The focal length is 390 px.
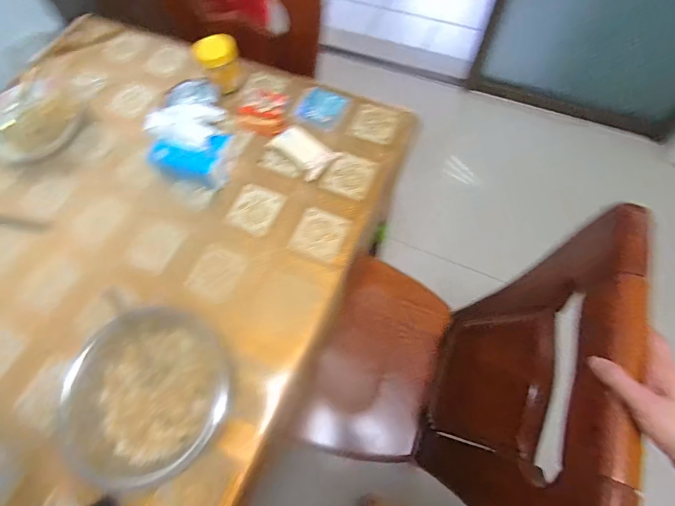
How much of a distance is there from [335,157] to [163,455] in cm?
49.2

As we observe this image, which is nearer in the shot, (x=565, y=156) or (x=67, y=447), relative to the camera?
(x=67, y=447)

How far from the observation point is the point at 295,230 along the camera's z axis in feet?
2.053

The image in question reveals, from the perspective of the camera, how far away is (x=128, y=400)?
498 millimetres

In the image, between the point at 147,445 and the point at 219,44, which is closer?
the point at 147,445

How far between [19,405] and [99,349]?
141 mm

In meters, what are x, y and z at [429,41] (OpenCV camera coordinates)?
(0.495, -1.146, 2.012)

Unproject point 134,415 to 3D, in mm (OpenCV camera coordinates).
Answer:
(-256, 201, 492)

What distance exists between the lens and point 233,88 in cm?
74.2

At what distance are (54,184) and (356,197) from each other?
55.6 cm

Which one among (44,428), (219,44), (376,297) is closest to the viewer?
(44,428)

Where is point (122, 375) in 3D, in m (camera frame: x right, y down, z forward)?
(-0.282, 0.157, 0.507)

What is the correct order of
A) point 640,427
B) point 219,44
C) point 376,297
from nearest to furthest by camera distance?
point 640,427 → point 219,44 → point 376,297

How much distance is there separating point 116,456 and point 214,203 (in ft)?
1.231

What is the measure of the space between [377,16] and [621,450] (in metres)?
2.235

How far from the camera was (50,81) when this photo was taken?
734 mm

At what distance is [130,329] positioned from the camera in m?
0.523

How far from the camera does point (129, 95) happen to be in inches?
29.55

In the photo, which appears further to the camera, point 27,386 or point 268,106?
point 268,106

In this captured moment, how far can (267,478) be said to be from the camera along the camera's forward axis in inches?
41.72

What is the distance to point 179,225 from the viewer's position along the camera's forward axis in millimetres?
626

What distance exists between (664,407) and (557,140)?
1708mm

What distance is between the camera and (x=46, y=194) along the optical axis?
2.217 ft
